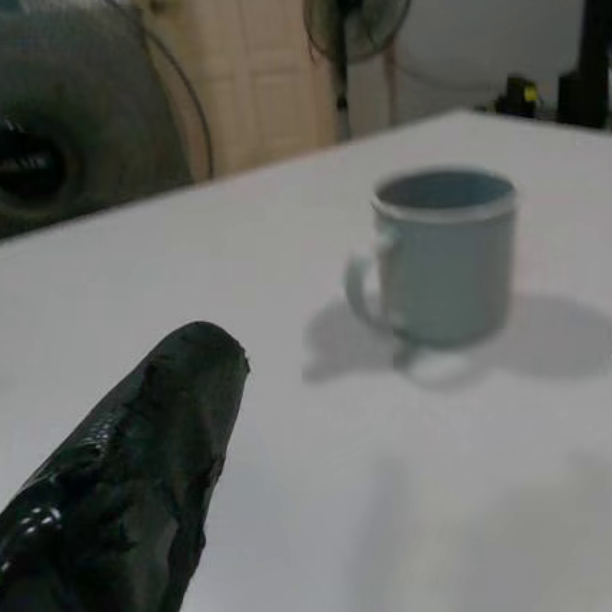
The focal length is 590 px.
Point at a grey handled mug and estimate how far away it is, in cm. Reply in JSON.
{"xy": [443, 256], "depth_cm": 30.3}
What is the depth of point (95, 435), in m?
0.065
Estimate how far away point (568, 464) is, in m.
0.229
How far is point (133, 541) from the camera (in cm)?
6.3
